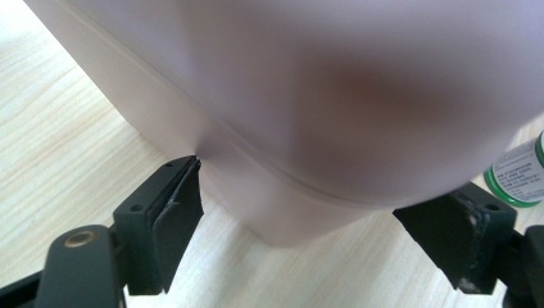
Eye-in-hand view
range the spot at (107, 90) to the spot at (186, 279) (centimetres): 11.0
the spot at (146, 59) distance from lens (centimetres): 6.9
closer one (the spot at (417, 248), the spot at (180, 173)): spot at (180, 173)
